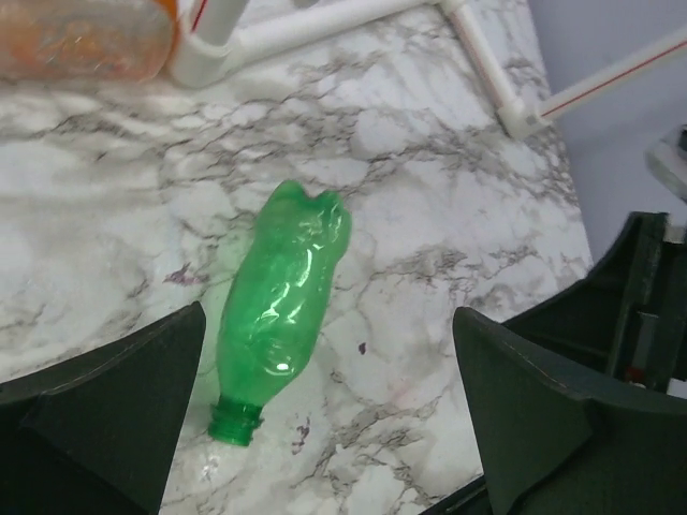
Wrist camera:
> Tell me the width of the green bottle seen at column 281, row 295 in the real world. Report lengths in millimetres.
Around 58 millimetres
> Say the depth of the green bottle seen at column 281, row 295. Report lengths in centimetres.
Around 25 centimetres
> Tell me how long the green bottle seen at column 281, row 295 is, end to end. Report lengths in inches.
Around 6 inches
